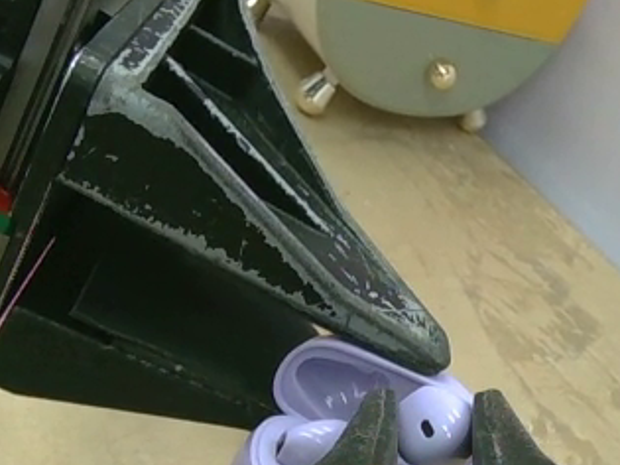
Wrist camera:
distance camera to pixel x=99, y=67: 5 inches
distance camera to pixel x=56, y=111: 5 inches
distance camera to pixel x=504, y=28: 22 inches
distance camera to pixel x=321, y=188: 7 inches
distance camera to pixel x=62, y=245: 6 inches
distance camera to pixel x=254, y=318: 7 inches
